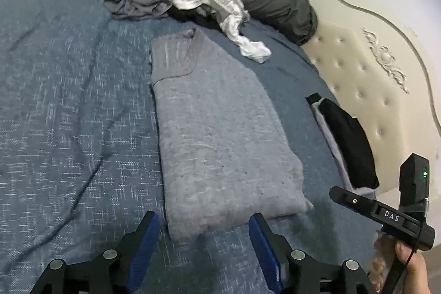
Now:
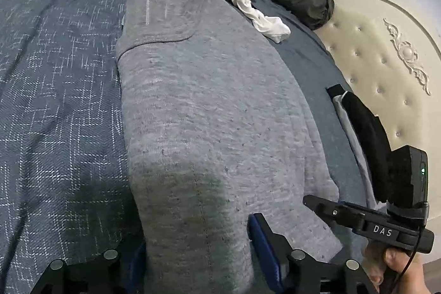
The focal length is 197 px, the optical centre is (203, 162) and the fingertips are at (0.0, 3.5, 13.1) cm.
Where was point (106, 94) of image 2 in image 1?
[146, 103]
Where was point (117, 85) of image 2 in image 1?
[152, 99]
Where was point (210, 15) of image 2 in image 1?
[204, 55]
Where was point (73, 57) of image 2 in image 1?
[123, 81]
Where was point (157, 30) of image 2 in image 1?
[173, 69]
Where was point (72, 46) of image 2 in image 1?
[121, 73]
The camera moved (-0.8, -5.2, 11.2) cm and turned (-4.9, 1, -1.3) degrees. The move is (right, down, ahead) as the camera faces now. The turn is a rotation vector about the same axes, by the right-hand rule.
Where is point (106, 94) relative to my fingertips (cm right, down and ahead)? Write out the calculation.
Same point in image 1: (146, 103)
Lens distortion: too large to triangulate
Depth ~ 12.3 cm
Right of the camera ~ -7.0 cm
Down from the camera ~ -4.9 cm
From the fingertips = (right, down, depth) - fingertips = (-7.0, -4.9, 12.3) - (0.0, 3.5, 13.1) = (-7.0, -8.4, -0.8) cm
Is that point where the fingertips would close? no
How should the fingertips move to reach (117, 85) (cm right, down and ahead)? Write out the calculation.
Same point in image 1: (152, 99)
Lens distortion: too large to triangulate
Depth ~ 13.1 cm
Right of the camera ~ -6.6 cm
Down from the camera ~ -5.8 cm
From the fingertips = (right, down, depth) - fingertips = (-6.6, -5.8, 13.1) - (0.0, 3.5, 13.1) = (-6.6, -9.3, 0.0) cm
Is that point where the fingertips would close? no
